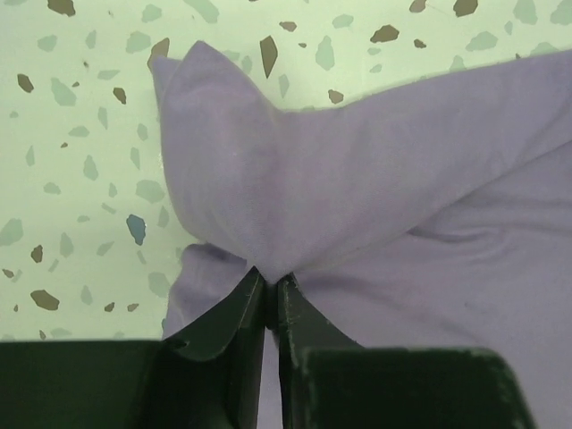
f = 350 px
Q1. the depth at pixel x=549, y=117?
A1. The camera is 22.4 cm from pixel x=549, y=117.

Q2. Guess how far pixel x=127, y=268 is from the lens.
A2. Close to 24.3 cm.

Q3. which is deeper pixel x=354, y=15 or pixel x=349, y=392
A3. That would be pixel x=354, y=15.

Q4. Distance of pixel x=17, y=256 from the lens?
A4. Maybe 24.3 cm.

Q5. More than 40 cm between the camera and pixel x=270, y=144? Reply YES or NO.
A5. NO

